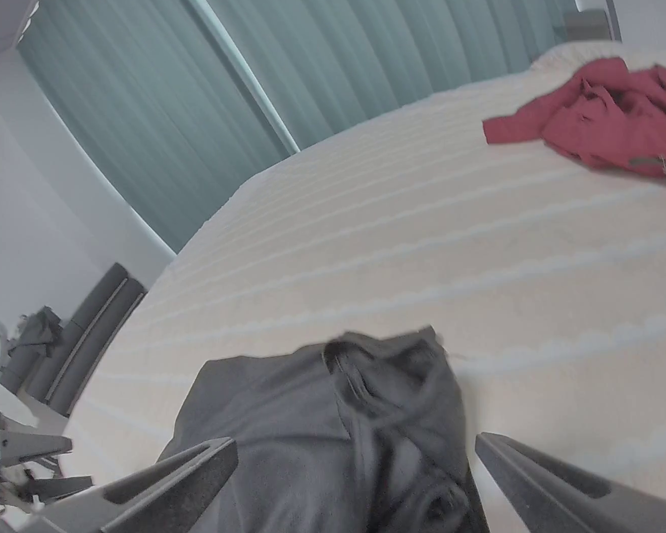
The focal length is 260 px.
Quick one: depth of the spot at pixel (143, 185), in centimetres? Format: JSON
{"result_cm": 184.3}
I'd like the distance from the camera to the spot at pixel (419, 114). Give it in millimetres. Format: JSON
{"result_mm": 792}
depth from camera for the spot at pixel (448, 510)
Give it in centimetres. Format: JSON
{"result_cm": 8.7}
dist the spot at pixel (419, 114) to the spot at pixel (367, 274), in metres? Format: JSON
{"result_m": 0.760}
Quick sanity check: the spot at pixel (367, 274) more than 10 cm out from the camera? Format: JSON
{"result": true}
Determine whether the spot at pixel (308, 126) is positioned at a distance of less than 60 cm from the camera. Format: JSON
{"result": false}
